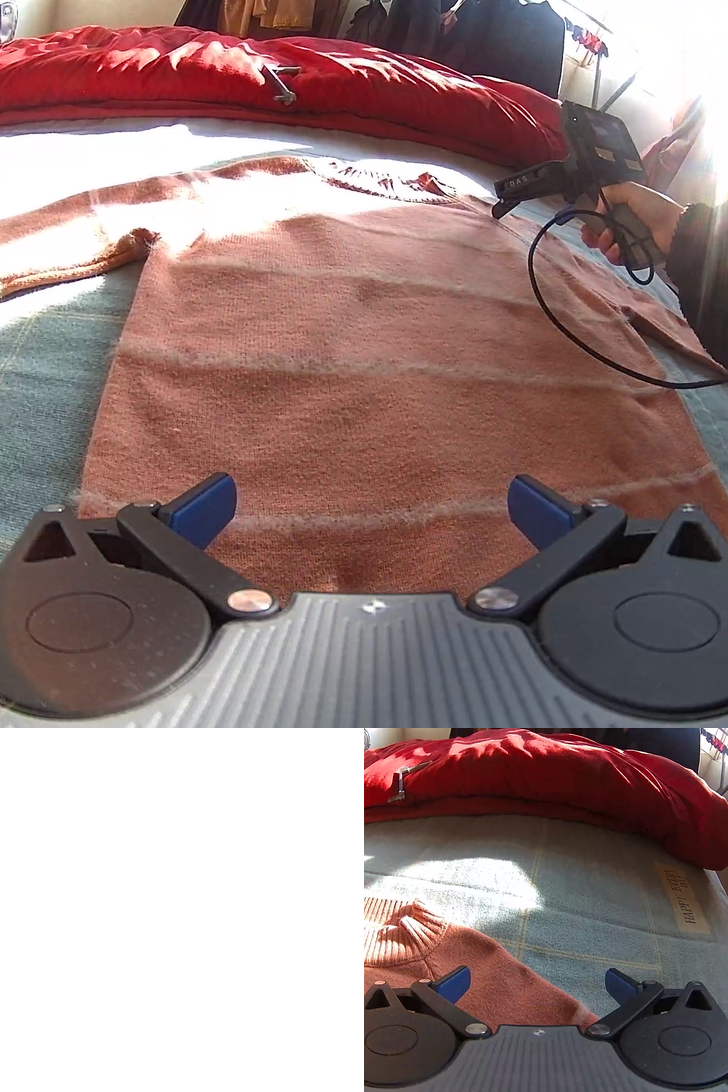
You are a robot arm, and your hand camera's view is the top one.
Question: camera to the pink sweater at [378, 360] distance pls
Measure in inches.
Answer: It's roughly 9.8 in from the lens.

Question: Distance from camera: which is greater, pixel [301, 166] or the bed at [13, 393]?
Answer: I think pixel [301, 166].

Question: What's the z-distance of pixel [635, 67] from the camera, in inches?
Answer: Estimated at 58.9 in.

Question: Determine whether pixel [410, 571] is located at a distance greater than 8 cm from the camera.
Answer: yes

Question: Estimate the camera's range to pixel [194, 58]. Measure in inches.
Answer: About 20.9 in.

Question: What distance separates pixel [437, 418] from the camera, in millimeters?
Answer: I'd estimate 229 mm.

